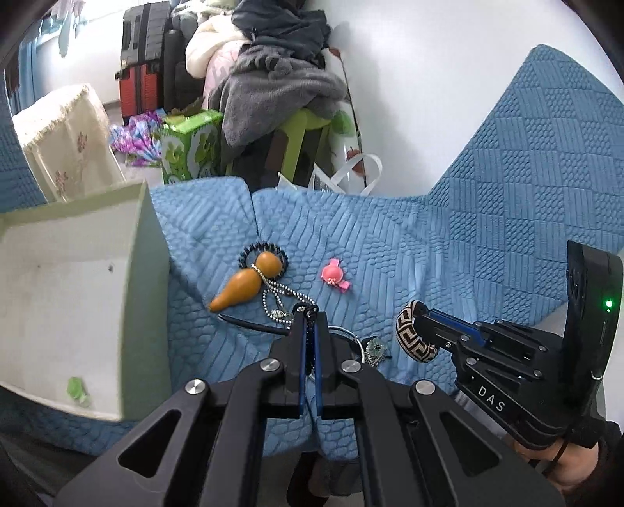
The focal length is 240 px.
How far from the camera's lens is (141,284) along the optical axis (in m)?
0.137

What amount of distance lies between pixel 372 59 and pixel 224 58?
524 mm

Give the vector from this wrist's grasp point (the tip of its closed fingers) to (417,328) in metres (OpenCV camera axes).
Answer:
(0.084, 0.021, 0.037)

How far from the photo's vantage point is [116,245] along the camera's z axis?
195 mm

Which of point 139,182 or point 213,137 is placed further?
point 213,137

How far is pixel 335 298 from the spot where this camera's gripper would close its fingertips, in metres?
0.143

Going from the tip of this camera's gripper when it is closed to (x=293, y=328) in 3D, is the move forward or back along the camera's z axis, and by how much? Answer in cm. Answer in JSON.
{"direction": "back", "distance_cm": 2.9}

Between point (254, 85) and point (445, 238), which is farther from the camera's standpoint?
point (254, 85)

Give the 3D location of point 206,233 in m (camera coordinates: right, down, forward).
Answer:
(-0.124, -0.030, 0.274)

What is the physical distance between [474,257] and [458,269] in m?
0.041

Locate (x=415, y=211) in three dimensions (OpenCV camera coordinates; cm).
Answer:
(21.3, -9.0, 44.0)

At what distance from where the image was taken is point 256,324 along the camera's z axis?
0.707 ft

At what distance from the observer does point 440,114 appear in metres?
0.446

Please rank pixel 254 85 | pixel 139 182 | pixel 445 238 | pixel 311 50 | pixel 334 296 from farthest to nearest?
pixel 311 50, pixel 254 85, pixel 445 238, pixel 334 296, pixel 139 182

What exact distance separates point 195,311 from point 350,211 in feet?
0.874

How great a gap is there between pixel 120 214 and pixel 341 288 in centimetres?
24.6

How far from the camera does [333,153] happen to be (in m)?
0.727

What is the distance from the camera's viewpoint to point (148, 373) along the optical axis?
120 millimetres

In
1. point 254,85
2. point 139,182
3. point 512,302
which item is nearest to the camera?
point 139,182

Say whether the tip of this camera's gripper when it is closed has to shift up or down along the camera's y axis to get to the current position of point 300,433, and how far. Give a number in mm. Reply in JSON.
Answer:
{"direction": "down", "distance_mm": 125}

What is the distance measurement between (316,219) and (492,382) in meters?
0.289

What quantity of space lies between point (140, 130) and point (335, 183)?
104.5 cm

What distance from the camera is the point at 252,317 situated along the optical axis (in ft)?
0.751

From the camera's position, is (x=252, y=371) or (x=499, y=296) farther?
(x=499, y=296)

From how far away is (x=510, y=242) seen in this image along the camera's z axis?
1.001 ft

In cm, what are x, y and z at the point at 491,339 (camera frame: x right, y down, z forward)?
(14.8, 6.7, 14.3)

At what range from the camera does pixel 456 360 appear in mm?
119
